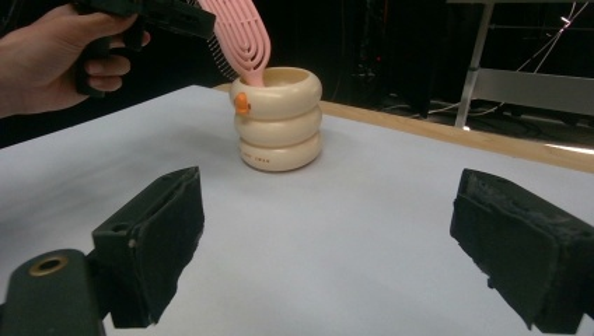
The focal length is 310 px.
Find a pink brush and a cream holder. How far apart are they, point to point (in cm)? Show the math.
Pink brush: pixel (240, 31), depth ≈ 32.5 cm
Cream holder: pixel (278, 108), depth ≈ 30.5 cm
Difference across the image ≈ 9.6 cm
Depth difference = 32.5 − 30.5 = 2.0 cm
Straight-line distance = √(difference across the image² + depth difference²) = √(9.6² + 2.0²) = 9.8 cm
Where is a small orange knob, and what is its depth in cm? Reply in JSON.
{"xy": [241, 104], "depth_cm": 30.7}
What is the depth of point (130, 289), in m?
0.062
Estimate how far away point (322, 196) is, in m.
0.309
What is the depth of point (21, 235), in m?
0.283
